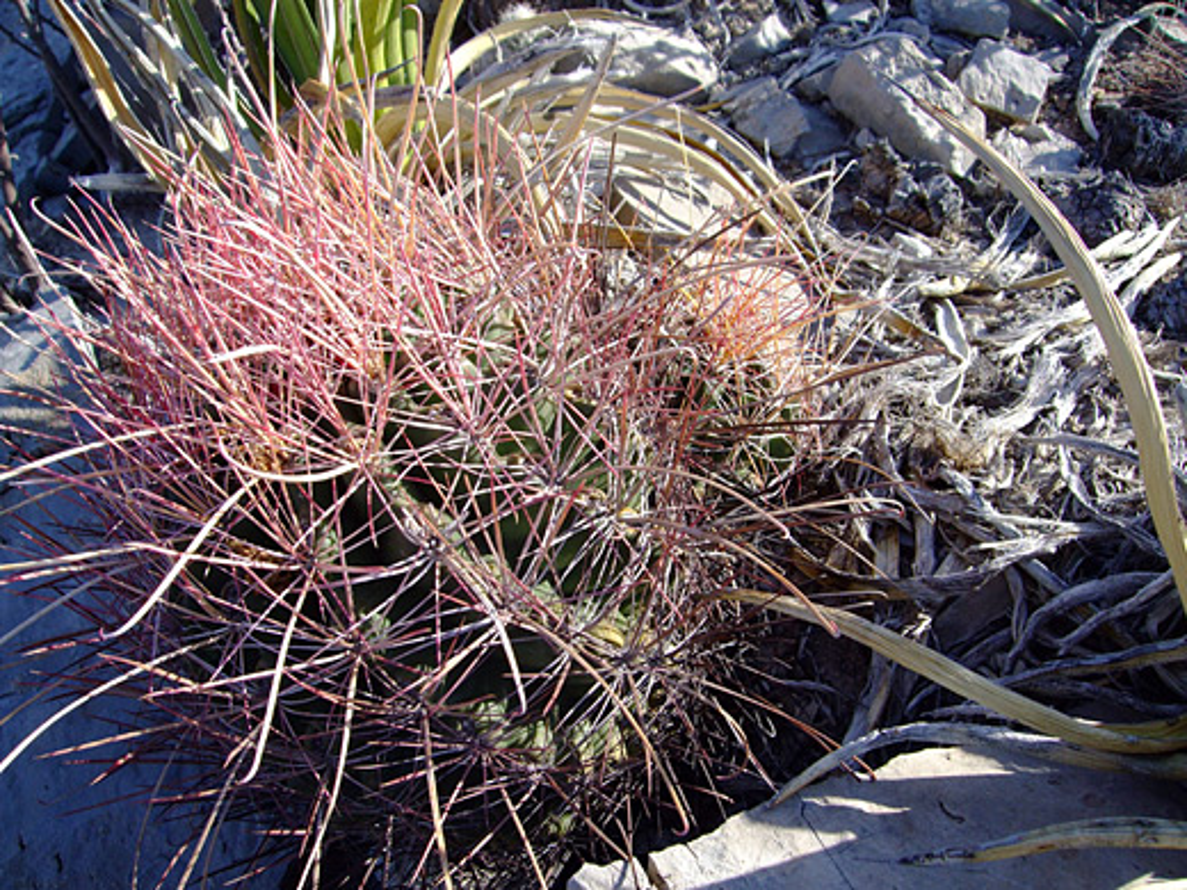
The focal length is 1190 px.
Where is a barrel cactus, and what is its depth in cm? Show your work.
Pixel: (432, 505)
Opposite edges: (199, 176), (672, 820)
Size in pixels = √((672 - 199)² + (820 - 176)²) = 799 px
Real size ≈ 26.5 cm
Depth = focal length · real size / size in pixels = 1190 · 26.5 / 799 = 39.5 cm
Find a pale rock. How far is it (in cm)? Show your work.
Pixel: (628, 60)
Opposite edges: (482, 60), (715, 67)
Size in pixels = √((715 - 482)² + (67 - 60)²) = 233 px
Real size ≈ 12.8 cm
Depth = focal length · real size / size in pixels = 1190 · 12.8 / 233 = 65.4 cm
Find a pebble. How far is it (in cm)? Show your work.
Pixel: (893, 103)
Opposite edges: (845, 58), (973, 156)
Size in pixels = √((973 - 845)² + (156 - 58)²) = 161 px
Real size ≈ 8.6 cm
Depth = focal length · real size / size in pixels = 1190 · 8.6 / 161 = 63.6 cm
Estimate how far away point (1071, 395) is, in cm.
51.3
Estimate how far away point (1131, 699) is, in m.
0.425
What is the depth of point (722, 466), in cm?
43.1
